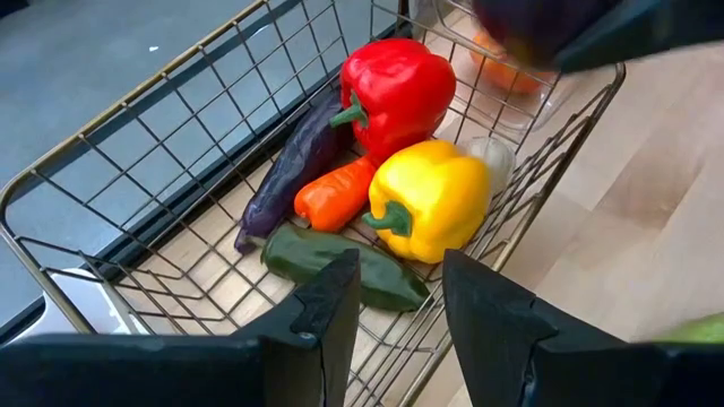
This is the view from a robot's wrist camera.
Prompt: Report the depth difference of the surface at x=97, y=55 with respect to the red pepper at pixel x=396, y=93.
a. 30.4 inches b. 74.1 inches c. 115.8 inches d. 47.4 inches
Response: d

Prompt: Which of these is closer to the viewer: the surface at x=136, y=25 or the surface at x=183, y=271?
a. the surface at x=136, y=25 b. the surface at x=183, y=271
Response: b

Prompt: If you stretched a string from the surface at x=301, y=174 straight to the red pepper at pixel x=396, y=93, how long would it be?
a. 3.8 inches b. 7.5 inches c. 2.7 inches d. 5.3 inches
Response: a

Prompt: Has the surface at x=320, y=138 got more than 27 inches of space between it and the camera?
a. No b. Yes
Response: a

